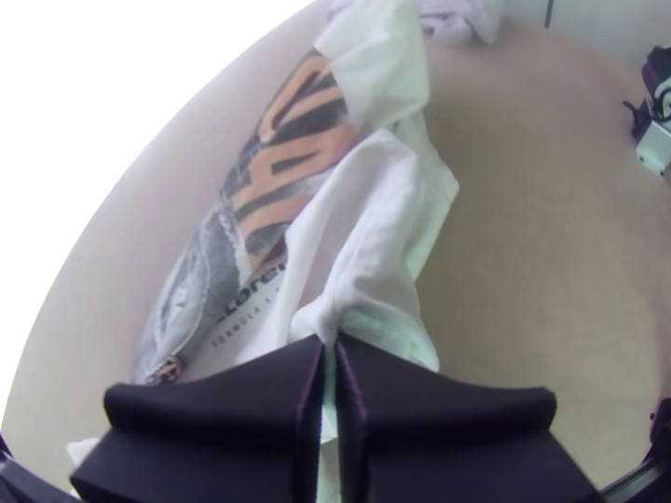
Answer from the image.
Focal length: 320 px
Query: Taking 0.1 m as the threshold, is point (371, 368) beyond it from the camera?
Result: no
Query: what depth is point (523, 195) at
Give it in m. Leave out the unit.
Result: 0.266
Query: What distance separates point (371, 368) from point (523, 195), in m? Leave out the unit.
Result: 0.275
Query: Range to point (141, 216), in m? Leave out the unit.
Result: 0.348
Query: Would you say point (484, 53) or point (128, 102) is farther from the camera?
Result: point (128, 102)
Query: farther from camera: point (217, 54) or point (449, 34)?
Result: point (217, 54)
